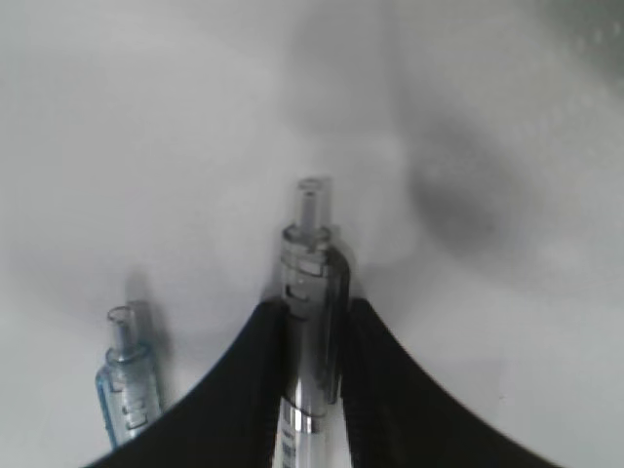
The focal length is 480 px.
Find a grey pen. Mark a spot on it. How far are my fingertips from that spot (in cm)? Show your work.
Where the fingertips would meet: at (309, 315), depth ≈ 12.1 cm
Grey pen: at (315, 268), depth ≈ 10.6 cm
Forward = object depth - fingertip depth = 10.6 - 12.1 = -1.5 cm
Right of the fingertips ≈ 0.1 cm
Down from the fingertips ≈ -1.4 cm
Distance = sqrt(forward^2 + right^2 + down^2) = sqrt((-1.5)^2 + 0.1^2 + (-1.4)^2) = 2.1 cm
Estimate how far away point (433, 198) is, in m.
0.10
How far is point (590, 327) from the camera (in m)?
0.12
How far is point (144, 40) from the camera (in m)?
0.10
